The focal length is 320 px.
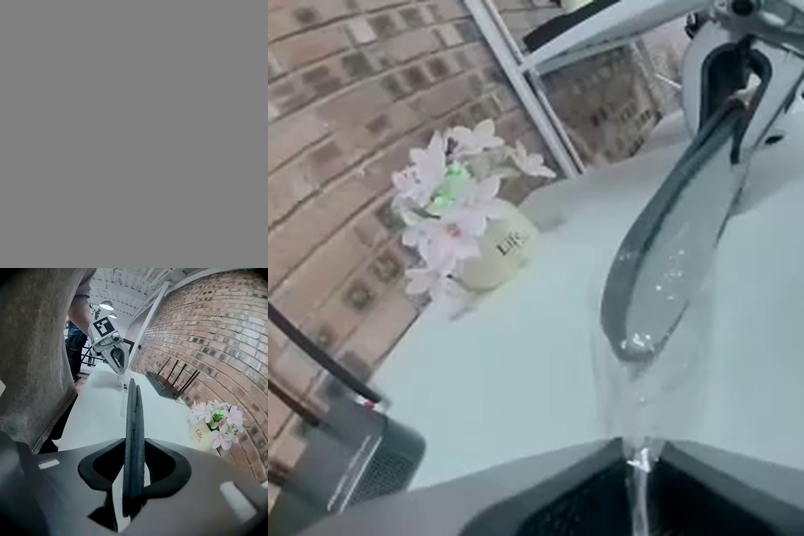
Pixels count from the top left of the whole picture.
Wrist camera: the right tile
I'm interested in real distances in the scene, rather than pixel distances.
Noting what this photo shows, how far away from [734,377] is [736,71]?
0.268 meters

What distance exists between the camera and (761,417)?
126 mm

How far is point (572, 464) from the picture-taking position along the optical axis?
8.5 cm

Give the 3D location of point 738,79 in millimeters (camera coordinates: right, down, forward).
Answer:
(180, -185, 239)

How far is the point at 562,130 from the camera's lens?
761 millimetres

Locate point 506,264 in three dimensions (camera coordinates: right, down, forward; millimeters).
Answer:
(-40, -6, 438)

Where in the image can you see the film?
(632,407)

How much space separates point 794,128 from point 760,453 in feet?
1.411

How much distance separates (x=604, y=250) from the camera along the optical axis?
0.354m

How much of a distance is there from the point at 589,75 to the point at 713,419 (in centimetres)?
112.9

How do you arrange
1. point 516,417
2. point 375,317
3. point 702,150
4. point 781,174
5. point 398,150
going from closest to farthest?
point 702,150 < point 516,417 < point 781,174 < point 375,317 < point 398,150

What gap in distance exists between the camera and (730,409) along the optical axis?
141mm

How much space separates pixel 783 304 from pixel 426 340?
426 mm

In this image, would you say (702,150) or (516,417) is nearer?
(702,150)

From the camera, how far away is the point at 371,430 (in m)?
0.263

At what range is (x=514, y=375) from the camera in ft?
0.918

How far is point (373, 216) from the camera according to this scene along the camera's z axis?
513 mm
